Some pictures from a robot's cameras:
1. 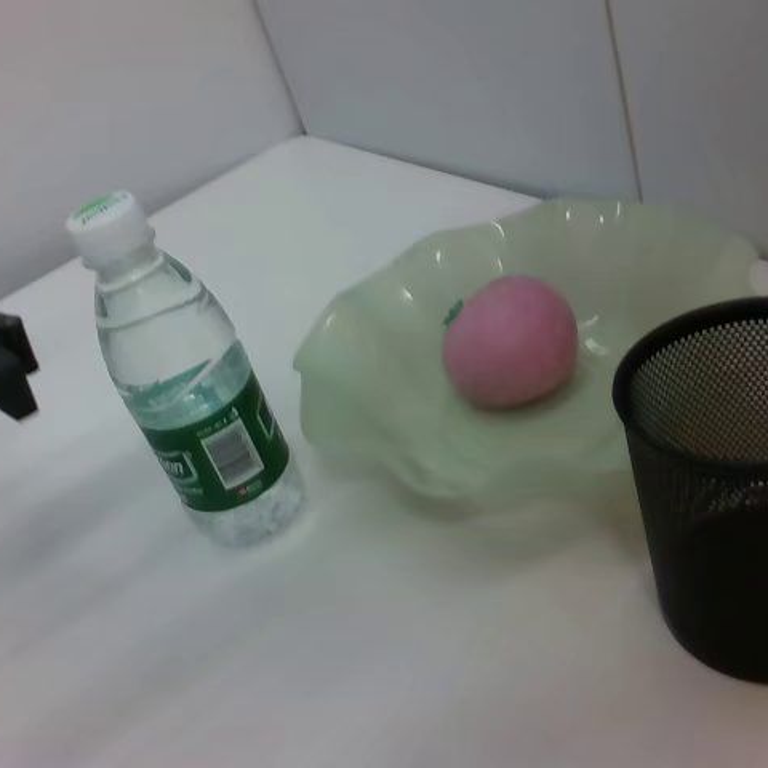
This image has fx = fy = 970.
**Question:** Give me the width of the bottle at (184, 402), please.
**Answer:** 5.8 centimeters

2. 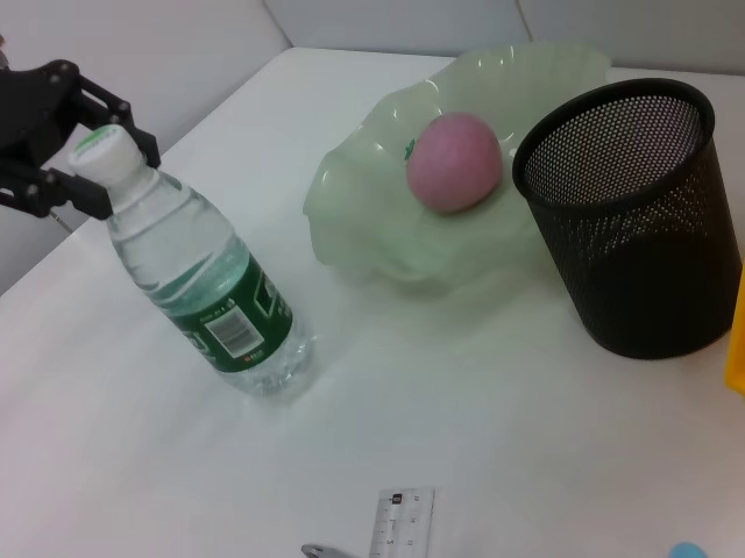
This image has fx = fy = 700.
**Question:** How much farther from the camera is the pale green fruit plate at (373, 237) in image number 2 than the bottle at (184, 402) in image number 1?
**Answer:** 6.7 centimeters

